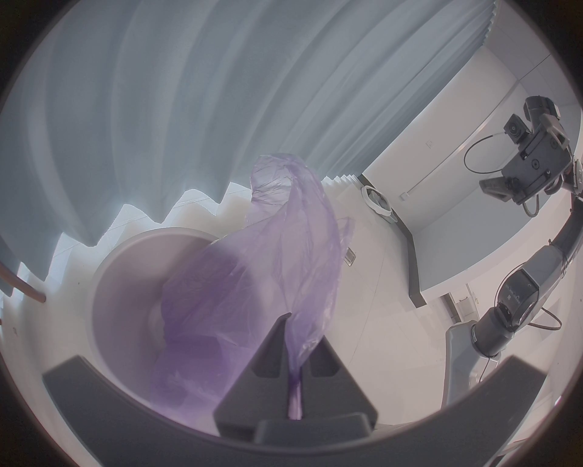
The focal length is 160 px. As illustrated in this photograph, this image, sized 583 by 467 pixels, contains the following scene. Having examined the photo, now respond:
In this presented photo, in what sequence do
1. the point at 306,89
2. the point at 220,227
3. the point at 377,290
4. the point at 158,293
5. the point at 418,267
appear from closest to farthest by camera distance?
the point at 158,293
the point at 306,89
the point at 220,227
the point at 377,290
the point at 418,267

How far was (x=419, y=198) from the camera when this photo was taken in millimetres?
1621

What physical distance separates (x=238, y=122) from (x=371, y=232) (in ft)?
3.88

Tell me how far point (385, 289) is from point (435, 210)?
155.1 centimetres

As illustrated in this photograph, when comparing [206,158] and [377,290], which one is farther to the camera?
[377,290]

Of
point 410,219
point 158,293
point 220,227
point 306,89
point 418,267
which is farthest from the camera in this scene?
point 410,219

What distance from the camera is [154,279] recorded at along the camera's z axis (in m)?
0.22

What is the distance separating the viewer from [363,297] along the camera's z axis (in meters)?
0.71

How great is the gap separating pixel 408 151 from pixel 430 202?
68.9cm

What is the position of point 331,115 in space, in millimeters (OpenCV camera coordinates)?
(148, -442, 491)

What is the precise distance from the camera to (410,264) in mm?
1316

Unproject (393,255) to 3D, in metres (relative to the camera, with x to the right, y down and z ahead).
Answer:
(0.885, 0.183, 1.214)

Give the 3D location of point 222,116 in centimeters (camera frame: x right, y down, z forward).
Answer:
(-17.4, -29.7, 32.1)

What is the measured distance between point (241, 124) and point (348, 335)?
2.632 feet

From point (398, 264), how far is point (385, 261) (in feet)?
0.81

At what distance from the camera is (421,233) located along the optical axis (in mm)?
1628

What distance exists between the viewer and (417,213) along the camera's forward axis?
5.560 feet

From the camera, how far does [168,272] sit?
249 mm

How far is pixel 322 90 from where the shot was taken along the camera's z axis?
1.198ft

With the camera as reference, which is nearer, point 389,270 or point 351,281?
point 351,281

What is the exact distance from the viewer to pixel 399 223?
1.84 meters

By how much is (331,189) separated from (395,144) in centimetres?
119.3

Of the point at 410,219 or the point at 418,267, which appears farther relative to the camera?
the point at 410,219
